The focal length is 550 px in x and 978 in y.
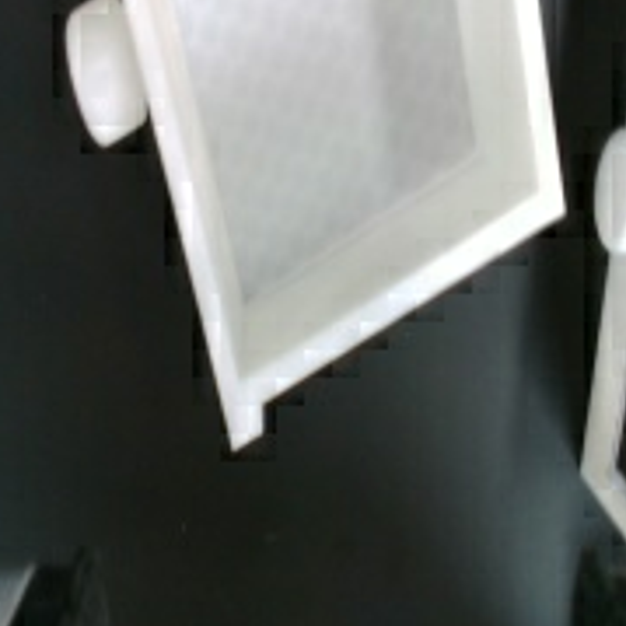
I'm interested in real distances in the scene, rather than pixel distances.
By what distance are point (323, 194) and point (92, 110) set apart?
0.065m

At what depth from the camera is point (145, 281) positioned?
0.165 metres

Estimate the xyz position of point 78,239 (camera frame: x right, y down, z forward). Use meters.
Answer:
(-0.068, -0.012, 0.161)

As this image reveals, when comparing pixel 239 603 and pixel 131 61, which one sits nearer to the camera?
pixel 131 61

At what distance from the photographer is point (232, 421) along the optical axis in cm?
12.8

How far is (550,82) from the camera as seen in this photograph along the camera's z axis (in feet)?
0.551

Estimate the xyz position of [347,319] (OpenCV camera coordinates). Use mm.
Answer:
(8, 1, 128)

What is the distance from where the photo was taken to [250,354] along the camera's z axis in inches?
5.44

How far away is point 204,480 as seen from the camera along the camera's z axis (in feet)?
0.578

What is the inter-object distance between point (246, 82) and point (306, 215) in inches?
1.08

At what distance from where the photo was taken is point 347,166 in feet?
0.535

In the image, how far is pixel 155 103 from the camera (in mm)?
116

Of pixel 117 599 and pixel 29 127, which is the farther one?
pixel 117 599

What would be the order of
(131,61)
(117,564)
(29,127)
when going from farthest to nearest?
(117,564), (29,127), (131,61)

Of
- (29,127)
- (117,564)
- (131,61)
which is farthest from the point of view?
(117,564)

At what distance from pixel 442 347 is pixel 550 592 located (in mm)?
67

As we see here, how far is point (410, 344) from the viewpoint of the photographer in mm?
176

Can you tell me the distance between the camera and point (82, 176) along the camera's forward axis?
0.520 ft

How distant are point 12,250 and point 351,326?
0.102m

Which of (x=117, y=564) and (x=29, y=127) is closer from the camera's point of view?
(x=29, y=127)

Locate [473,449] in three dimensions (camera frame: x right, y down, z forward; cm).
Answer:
(5.3, 2.5, 18.4)

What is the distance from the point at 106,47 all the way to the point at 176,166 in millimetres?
24

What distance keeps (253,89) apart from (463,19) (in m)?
0.060
